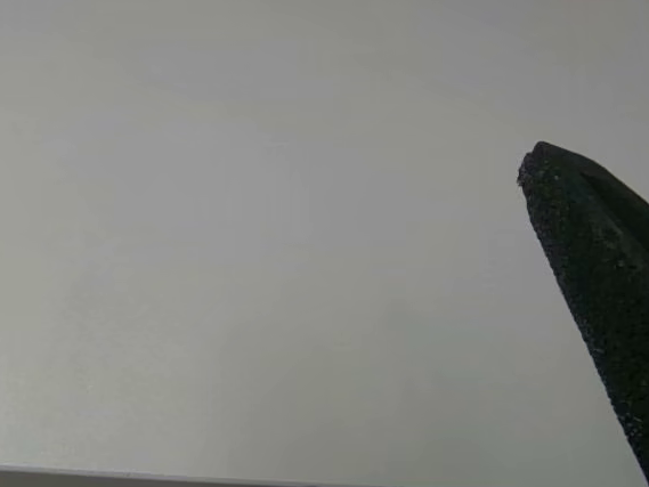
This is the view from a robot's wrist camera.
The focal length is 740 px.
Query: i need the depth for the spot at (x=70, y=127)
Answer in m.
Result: I'd say 0.315 m.
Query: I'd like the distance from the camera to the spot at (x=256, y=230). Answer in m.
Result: The depth is 0.293 m.
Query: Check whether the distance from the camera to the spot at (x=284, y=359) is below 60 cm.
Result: Yep
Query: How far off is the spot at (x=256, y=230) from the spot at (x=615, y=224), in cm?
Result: Roughly 19.6 cm.
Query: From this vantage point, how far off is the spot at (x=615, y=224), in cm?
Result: Close to 10.8 cm.
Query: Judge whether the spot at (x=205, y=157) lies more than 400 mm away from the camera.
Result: Nope
